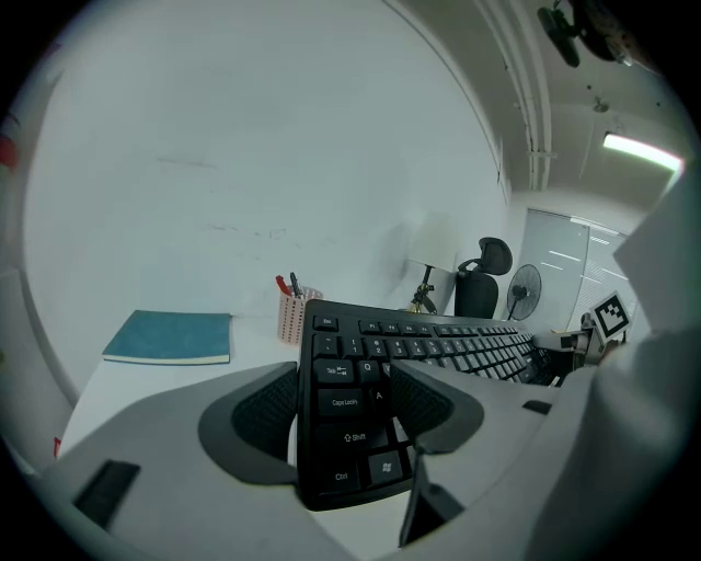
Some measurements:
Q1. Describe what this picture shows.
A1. A gripper is holding or reaching around a black keyboard over a white desk, with a book, a pen holder, a lamp, an office chair and a fan beyond it.

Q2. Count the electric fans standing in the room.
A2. There is one standing fan.

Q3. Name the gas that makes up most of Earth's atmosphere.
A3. Nitrogen

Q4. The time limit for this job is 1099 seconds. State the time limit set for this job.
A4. 1099 seconds

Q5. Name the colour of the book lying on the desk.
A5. The book is teal.

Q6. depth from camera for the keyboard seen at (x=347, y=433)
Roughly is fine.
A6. Somewhere near 3 in.

